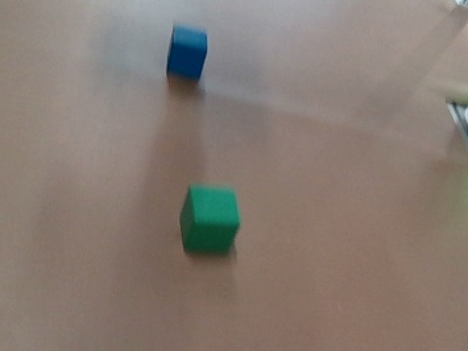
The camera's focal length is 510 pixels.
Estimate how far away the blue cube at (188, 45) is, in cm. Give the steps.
Physical size ~ 6.9 cm
Endpoints: (182, 77), (192, 28)
Size in pixels = sqrt((192 - 182)**2 + (77 - 28)**2) = 50 px
Distance = focal length * physical size / size in pixels = 510 * 6.9 / 50 = 70.4 cm
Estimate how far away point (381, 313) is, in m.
0.57
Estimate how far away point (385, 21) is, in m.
1.17
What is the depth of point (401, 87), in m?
0.96
